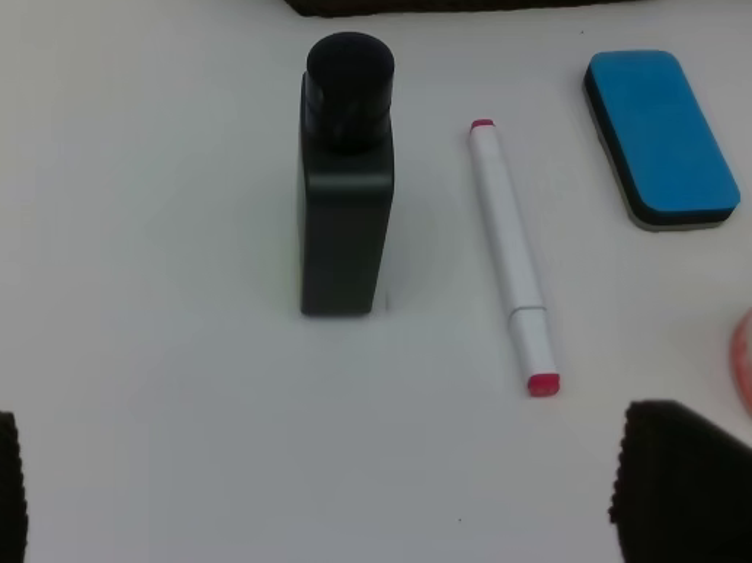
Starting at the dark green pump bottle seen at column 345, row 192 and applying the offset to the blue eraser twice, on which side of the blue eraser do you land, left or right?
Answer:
Right
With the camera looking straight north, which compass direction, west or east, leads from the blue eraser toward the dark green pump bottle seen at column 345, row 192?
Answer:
West
